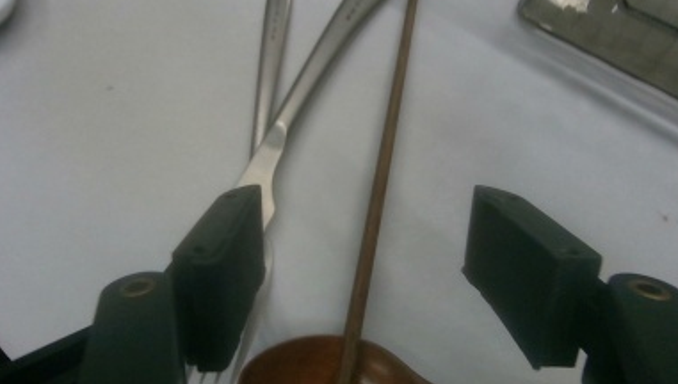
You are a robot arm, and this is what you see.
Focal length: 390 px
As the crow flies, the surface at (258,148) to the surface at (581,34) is 6.3 inches.
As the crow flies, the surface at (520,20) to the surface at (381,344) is 6.8 inches.
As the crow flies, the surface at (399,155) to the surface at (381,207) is 1.0 inches.
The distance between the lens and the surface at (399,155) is 7.0 inches.
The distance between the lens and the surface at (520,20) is 7.8 inches.
